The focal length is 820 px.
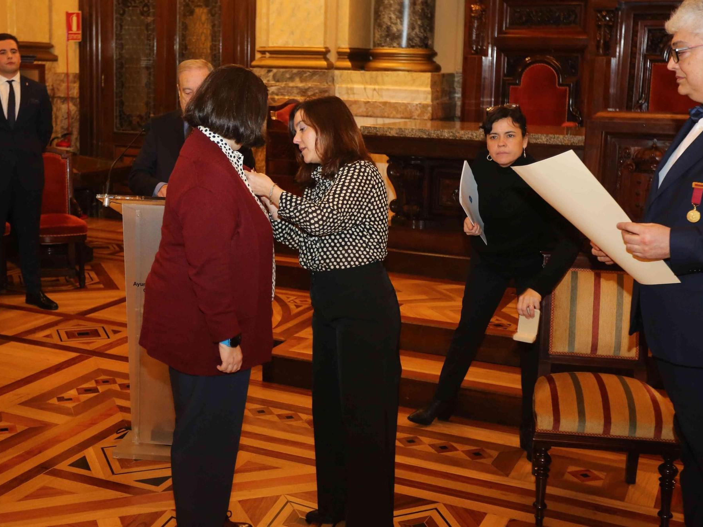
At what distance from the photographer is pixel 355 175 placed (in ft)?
8.32

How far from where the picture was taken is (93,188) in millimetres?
8371

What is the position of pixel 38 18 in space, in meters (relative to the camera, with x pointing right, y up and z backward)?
(-3.82, 2.99, -9.94)

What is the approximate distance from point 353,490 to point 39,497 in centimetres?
132

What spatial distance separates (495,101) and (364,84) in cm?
133

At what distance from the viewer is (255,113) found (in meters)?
2.33

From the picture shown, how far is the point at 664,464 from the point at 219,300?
1759mm

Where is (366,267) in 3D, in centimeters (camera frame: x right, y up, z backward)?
(5, -1, -261)

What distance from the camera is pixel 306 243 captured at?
103 inches

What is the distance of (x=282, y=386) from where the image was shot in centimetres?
448

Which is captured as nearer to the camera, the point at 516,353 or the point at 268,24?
the point at 516,353

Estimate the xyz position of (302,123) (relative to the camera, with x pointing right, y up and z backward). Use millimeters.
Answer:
(-155, 444, -2587)

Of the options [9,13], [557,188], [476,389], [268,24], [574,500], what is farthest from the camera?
[9,13]

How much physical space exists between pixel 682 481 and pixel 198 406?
1500 mm

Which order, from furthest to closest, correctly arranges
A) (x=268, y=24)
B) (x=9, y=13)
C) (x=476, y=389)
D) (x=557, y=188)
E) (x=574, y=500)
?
(x=9, y=13)
(x=268, y=24)
(x=476, y=389)
(x=574, y=500)
(x=557, y=188)

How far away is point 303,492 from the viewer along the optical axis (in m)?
3.27

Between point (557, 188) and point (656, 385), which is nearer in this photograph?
point (557, 188)

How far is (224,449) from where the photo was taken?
98.4 inches

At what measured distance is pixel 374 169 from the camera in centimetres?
260

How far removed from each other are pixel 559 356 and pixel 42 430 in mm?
2374

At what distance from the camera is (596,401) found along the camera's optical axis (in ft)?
9.89

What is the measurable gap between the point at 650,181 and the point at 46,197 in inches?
183

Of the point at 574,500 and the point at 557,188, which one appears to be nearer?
the point at 557,188
